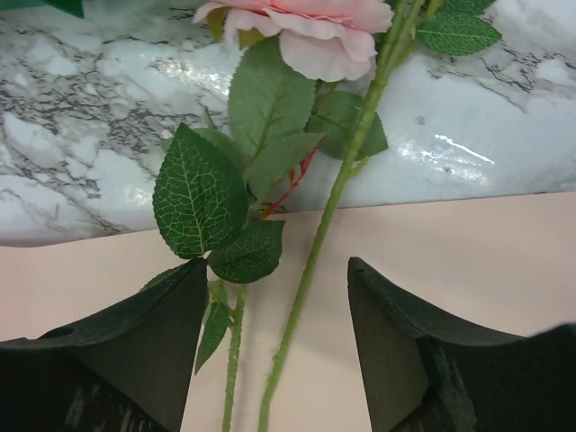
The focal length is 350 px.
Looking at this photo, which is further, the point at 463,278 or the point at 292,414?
the point at 292,414

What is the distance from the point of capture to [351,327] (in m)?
0.204

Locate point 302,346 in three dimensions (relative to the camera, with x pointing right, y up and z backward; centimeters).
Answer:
(0.7, -7.7, -21.1)

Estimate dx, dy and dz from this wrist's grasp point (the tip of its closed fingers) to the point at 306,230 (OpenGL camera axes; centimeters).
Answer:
(1.5, 1.3, -4.3)

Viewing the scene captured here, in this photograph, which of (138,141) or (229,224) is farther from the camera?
(138,141)

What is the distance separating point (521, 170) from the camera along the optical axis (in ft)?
0.557

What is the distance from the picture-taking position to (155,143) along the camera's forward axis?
19.2 centimetres

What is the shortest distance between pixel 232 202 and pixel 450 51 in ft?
0.365

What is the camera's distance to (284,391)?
0.722ft

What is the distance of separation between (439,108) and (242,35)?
0.102 m

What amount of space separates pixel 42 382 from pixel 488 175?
0.186m

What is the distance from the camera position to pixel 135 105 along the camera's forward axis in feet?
0.617

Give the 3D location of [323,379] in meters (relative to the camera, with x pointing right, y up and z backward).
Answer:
(0.020, -0.099, -0.215)

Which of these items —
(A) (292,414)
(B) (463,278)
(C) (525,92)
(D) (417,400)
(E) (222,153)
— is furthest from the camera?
(A) (292,414)

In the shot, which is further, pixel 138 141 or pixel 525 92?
pixel 138 141

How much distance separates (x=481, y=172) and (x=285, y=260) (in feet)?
0.361

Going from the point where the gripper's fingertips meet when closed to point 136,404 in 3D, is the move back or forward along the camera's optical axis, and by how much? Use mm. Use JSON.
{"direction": "back", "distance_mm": 70}

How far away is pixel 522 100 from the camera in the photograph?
6.38 inches

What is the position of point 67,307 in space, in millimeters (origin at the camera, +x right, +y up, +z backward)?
(-146, -58, -228)

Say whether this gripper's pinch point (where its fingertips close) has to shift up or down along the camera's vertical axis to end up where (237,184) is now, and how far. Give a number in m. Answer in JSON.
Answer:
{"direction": "up", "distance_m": 0.033}

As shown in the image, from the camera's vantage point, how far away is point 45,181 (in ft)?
0.680

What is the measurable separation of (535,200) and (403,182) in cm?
6.4

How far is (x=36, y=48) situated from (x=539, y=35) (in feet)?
0.817

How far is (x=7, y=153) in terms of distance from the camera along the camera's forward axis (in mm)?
206

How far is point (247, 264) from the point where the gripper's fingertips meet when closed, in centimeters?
1.7

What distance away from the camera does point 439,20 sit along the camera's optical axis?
0.487 ft

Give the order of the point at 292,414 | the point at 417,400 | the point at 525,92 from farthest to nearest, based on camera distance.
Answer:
the point at 292,414 → the point at 525,92 → the point at 417,400
